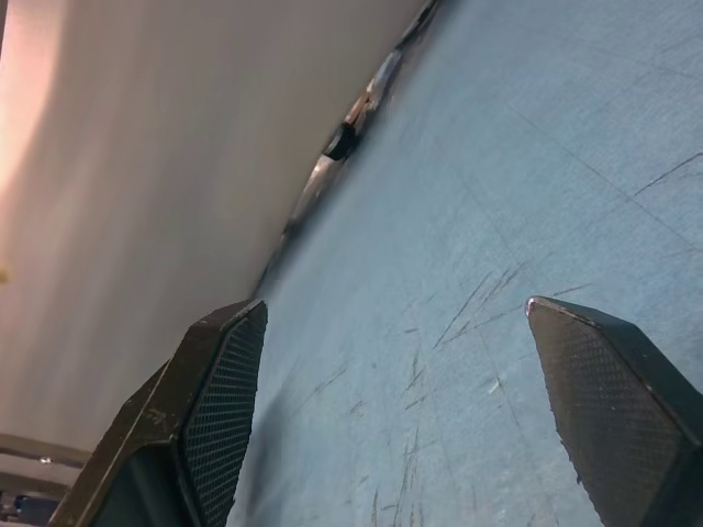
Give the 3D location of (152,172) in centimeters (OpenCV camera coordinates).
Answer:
(-25.0, -11.9, 56.4)

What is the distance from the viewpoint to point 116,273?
0.656 metres

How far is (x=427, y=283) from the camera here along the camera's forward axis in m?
0.252

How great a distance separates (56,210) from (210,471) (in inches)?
25.62

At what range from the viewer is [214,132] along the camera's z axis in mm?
535

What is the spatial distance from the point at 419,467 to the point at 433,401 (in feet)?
0.098

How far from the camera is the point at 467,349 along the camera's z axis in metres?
0.200

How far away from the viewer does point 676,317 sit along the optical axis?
126 mm

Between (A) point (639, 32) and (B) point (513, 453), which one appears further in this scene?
(A) point (639, 32)

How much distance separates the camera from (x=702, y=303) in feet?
0.399

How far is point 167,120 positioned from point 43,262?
1.022ft

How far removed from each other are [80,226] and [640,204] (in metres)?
0.660

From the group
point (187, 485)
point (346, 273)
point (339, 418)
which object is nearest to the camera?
point (187, 485)

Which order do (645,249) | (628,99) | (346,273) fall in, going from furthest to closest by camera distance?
(346,273) → (628,99) → (645,249)

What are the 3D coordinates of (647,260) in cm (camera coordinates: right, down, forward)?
(9.9, -0.1, 14.1)

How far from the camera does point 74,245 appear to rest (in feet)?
2.053

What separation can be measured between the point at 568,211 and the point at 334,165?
0.410m

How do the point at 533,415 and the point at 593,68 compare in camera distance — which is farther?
the point at 593,68

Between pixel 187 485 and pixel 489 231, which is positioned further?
pixel 489 231

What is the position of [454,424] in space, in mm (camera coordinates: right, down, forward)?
(47, 69, 188)

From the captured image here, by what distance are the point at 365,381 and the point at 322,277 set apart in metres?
0.171

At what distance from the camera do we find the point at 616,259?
0.495 feet

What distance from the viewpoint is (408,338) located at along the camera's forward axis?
0.248 m
